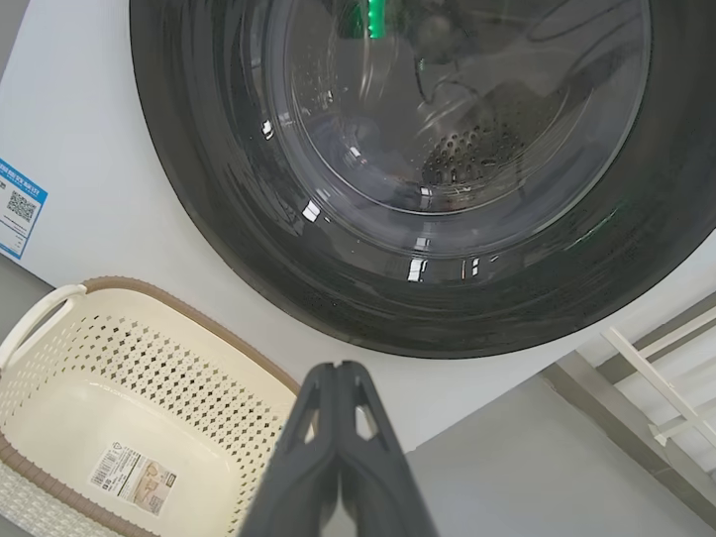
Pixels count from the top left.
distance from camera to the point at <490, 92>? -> 16.0 in or so.
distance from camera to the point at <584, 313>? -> 16.5 in or so.
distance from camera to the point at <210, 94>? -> 14.6 in or so.
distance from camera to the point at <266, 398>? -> 20.6 in or so.
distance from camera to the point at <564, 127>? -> 15.7 in or so.
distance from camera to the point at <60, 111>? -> 16.1 in or so.
